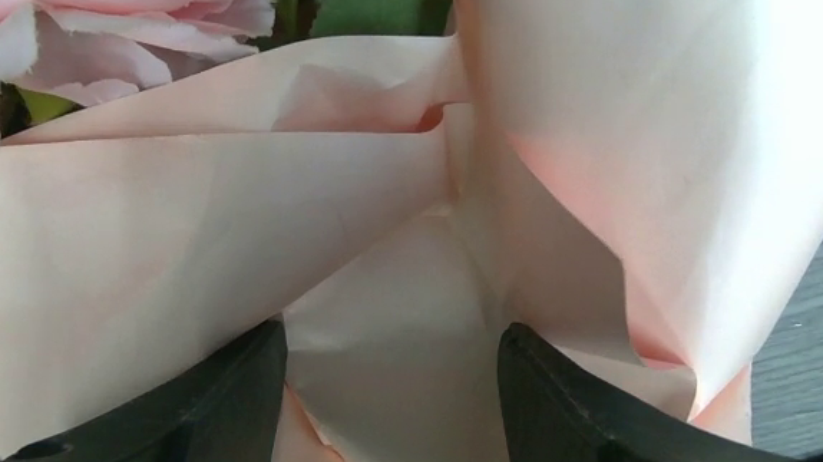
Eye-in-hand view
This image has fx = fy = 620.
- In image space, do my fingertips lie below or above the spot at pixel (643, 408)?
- above
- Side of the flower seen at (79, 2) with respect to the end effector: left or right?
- left
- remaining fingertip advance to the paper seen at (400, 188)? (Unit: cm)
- 1.0 centimeters
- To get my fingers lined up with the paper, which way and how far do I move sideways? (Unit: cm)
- right 0.3 centimeters
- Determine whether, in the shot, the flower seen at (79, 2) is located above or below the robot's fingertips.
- above
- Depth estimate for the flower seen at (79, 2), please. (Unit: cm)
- 10.4 centimeters
